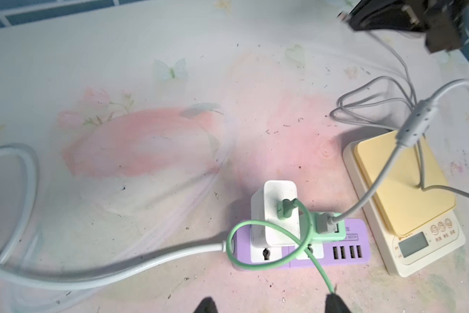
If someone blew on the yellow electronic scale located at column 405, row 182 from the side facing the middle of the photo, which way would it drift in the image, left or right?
right
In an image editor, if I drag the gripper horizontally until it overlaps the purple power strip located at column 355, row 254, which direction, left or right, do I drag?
right
